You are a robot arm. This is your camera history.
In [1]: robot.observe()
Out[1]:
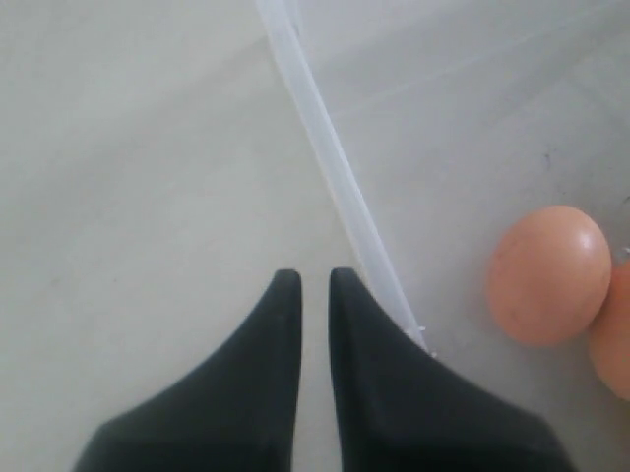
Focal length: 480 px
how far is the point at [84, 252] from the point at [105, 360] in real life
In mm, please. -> 58
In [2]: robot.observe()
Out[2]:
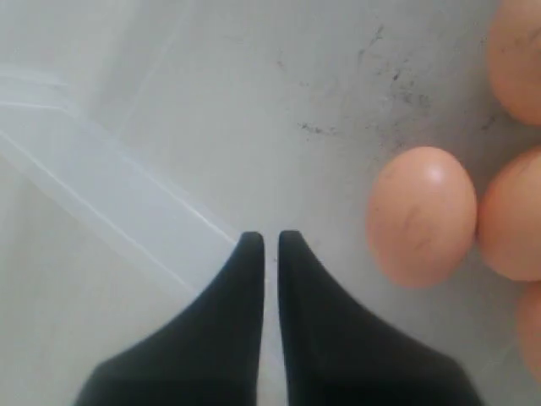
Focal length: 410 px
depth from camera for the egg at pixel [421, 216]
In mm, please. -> 155
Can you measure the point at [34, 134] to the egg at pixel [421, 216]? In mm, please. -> 243
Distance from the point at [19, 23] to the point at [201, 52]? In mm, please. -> 129
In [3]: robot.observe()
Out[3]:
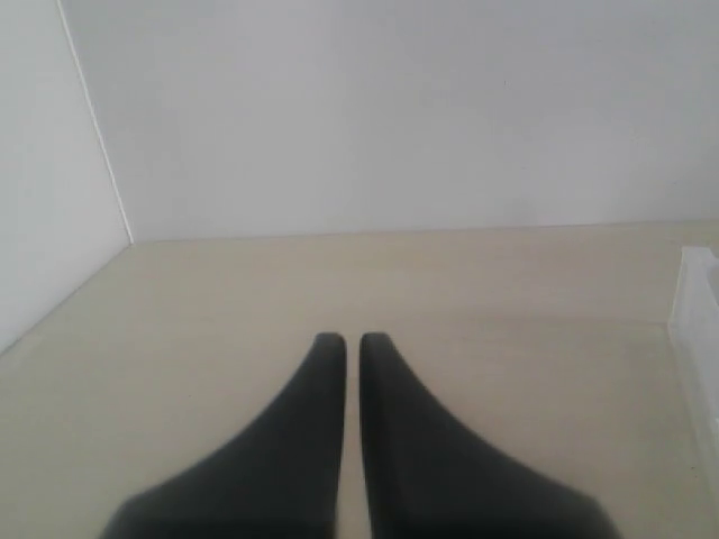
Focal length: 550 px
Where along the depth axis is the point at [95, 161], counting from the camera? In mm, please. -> 638
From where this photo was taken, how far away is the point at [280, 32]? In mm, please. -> 564
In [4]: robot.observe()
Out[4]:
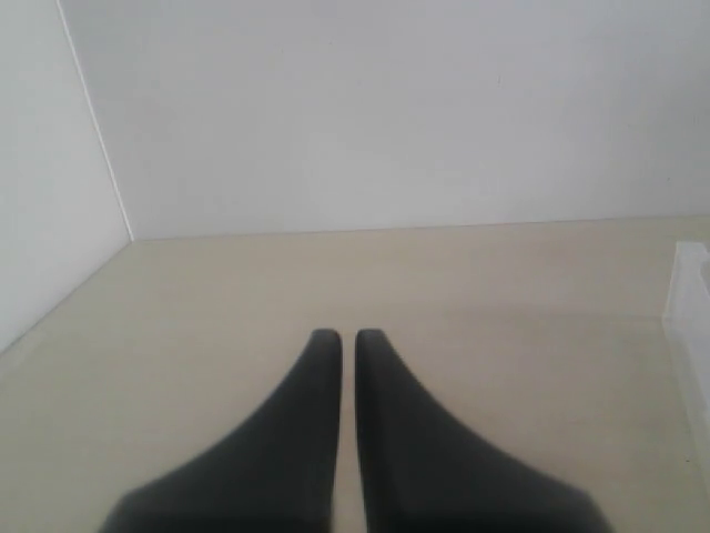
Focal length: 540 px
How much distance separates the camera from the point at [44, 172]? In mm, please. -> 564
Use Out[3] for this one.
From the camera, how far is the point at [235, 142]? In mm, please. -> 629
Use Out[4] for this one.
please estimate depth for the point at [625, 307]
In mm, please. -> 475
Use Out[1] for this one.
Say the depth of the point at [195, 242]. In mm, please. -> 256
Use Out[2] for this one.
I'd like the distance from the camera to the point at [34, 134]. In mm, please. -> 272
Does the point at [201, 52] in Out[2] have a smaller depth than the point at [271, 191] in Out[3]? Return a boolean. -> true
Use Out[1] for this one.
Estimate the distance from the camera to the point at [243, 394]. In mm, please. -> 68
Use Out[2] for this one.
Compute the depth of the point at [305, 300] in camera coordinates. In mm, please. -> 86
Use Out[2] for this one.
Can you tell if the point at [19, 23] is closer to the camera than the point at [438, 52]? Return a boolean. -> false
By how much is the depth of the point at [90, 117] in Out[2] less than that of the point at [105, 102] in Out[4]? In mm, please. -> 367
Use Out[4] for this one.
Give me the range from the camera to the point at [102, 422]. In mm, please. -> 412
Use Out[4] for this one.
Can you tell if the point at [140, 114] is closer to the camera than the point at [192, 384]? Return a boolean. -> false
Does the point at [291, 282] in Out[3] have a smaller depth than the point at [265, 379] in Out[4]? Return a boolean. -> false
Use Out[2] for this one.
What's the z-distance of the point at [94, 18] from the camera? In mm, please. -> 247
